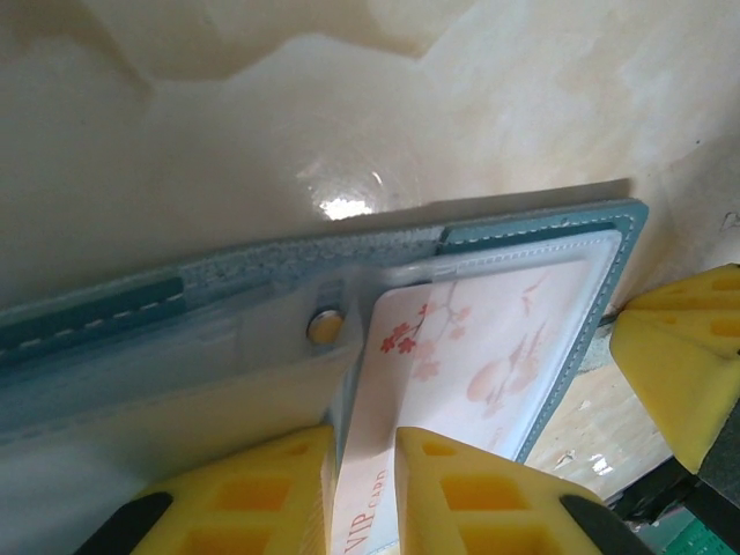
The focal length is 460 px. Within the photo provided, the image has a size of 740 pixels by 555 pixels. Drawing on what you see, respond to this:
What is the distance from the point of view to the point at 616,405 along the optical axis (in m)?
0.191

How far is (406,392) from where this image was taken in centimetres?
9.2

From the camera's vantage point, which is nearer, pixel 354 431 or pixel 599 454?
pixel 354 431

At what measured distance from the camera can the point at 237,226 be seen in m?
0.061

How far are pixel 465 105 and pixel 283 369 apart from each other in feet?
0.162

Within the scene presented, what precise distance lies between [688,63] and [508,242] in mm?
52

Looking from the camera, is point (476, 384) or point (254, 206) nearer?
point (254, 206)

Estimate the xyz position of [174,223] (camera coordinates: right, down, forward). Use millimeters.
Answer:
(-24, -7, 57)

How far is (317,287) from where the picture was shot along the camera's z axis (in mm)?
69

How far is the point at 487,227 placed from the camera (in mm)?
82

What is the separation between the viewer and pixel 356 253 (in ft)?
0.231

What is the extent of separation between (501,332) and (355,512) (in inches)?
2.22

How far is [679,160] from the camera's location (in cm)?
10.7

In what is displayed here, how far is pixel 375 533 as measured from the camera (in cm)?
12.1

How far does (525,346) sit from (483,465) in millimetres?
39

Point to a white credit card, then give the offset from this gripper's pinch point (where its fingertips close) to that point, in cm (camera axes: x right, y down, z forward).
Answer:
[486,335], offset (2.5, -2.3, 0.1)

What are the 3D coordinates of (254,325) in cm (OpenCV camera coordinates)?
(-1.6, 0.6, 6.6)

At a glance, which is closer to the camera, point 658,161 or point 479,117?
point 479,117
